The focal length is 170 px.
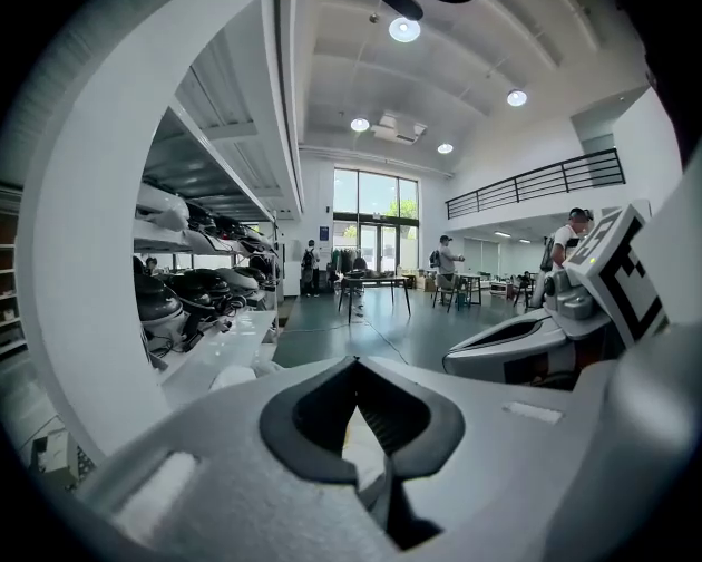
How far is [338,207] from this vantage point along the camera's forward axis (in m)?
5.348

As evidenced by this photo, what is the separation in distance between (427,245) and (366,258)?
241.2 cm

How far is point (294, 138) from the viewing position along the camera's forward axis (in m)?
1.721

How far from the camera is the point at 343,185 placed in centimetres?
528.9

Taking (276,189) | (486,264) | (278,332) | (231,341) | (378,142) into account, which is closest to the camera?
(231,341)

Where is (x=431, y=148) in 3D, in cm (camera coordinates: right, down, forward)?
(291.2, -477.3, 475.1)

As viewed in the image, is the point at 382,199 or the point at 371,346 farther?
the point at 382,199

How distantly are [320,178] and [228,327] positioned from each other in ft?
17.924

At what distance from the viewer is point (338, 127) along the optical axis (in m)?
4.121

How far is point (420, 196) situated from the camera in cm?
573.7

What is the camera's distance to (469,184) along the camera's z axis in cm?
457.0

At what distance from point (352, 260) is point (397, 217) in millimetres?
2416

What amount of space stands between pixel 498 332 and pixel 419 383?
107 mm

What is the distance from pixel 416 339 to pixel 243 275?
2134 mm

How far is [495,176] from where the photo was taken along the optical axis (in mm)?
3531

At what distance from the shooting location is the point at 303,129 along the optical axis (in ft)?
13.057

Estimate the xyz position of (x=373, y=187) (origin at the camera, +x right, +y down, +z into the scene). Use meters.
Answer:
(0.819, -3.361, 5.550)

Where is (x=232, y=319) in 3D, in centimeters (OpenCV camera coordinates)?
(-68.7, 22.5, 84.8)

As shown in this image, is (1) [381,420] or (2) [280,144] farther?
(2) [280,144]

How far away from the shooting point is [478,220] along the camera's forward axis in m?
4.576

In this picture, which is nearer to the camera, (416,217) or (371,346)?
(371,346)

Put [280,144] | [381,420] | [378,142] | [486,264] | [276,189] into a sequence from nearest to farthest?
[381,420] < [280,144] < [276,189] < [378,142] < [486,264]

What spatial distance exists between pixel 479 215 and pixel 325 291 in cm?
562.2
